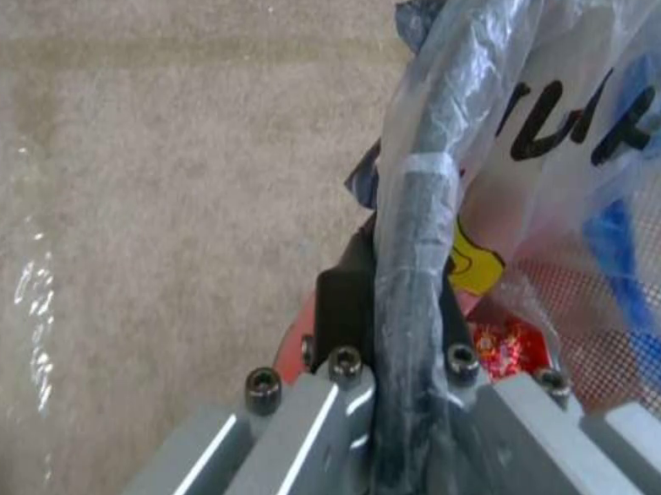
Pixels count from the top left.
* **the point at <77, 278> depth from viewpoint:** 433 mm.
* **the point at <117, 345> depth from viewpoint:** 415 mm.
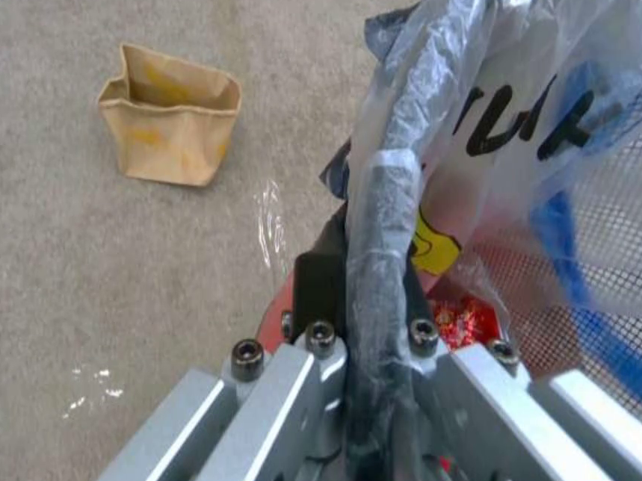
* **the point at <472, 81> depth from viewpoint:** 125 mm.
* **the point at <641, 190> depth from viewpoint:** 177 mm.
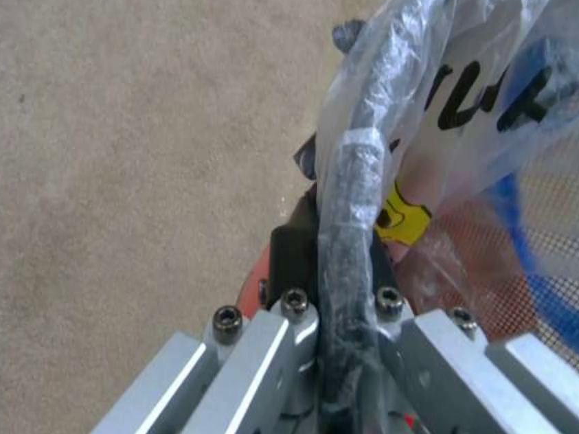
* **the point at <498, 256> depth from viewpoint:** 214 mm.
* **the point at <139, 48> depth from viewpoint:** 505 mm.
